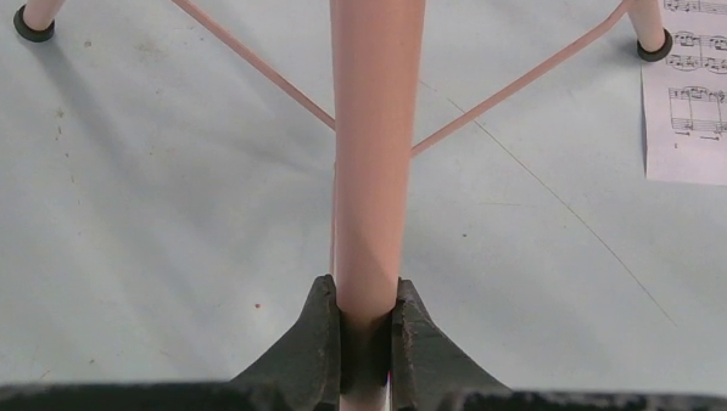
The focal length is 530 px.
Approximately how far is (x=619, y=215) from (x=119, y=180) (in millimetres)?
296

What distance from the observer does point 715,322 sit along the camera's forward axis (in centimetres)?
29.8

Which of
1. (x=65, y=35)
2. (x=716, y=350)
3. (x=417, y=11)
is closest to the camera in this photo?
(x=417, y=11)

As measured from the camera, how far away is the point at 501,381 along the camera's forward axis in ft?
0.94

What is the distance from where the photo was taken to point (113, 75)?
1.058 feet

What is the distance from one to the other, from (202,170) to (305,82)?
0.268 feet

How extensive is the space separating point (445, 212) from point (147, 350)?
18.3cm

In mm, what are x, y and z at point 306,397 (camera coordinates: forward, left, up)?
(72, 8, -27)

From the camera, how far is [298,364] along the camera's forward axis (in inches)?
3.40

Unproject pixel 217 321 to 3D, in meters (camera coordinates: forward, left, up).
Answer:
(0.289, 0.081, -0.065)

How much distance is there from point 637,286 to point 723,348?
0.06 metres

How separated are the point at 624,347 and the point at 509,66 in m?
0.18

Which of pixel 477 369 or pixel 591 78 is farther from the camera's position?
pixel 591 78

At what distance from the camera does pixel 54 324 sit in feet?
0.94

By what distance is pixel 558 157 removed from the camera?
31.8 centimetres

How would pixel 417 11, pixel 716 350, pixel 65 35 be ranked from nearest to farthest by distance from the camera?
pixel 417 11, pixel 716 350, pixel 65 35

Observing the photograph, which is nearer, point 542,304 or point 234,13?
point 542,304

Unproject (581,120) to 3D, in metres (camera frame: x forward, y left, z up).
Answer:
(0.324, -0.136, 0.053)

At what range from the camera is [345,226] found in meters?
0.10

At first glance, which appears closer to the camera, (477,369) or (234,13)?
(477,369)

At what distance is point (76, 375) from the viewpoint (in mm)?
280

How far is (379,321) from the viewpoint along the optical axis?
0.11m

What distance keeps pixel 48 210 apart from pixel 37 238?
0.02 m
